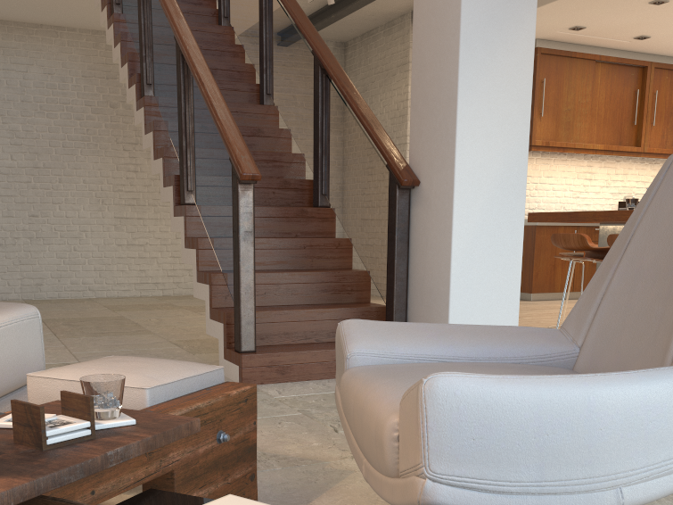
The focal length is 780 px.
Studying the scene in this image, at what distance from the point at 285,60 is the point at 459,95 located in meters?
2.14

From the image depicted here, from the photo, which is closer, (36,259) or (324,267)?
(324,267)

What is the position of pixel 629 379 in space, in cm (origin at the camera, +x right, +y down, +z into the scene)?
(55, 24, 145)

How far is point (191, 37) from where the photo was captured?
4.82 metres

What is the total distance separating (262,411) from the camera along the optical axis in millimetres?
3324

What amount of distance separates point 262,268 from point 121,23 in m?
2.91

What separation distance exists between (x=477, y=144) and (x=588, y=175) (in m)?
6.39

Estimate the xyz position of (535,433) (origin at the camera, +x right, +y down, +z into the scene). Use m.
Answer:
(0.35, 0.32, 1.36)

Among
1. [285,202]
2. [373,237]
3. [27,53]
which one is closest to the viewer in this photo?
[373,237]

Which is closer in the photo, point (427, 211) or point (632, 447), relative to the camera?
point (632, 447)

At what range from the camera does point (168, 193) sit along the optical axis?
16.8ft

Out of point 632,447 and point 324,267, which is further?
point 324,267

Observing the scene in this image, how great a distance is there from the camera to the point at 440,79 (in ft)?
13.5

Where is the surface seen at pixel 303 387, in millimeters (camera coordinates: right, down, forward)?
(-166, 675, 3862)

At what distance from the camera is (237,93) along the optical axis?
620 centimetres

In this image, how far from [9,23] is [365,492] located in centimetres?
775

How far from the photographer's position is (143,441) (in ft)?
4.72

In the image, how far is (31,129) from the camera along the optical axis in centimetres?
860

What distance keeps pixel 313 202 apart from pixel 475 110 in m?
1.56

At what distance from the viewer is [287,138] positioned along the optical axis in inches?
230

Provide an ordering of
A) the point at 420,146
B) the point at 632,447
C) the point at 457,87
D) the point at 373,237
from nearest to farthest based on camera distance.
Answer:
the point at 632,447 < the point at 457,87 < the point at 420,146 < the point at 373,237

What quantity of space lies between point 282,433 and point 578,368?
128cm

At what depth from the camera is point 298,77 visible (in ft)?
18.4
